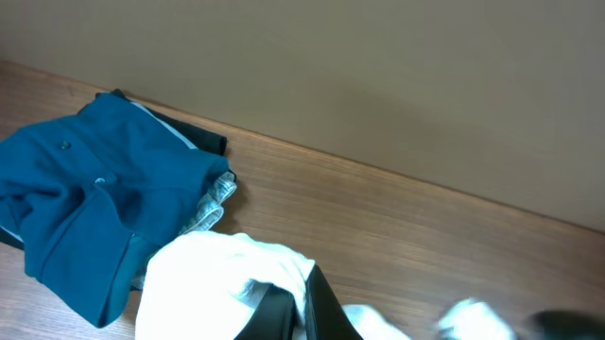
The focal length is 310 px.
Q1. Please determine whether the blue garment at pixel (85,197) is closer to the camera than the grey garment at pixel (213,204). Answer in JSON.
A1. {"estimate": true}

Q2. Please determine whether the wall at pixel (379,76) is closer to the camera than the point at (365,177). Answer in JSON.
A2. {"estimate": true}

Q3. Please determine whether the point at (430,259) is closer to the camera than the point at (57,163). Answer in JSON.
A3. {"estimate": false}

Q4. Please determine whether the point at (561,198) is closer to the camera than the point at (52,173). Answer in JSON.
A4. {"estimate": false}

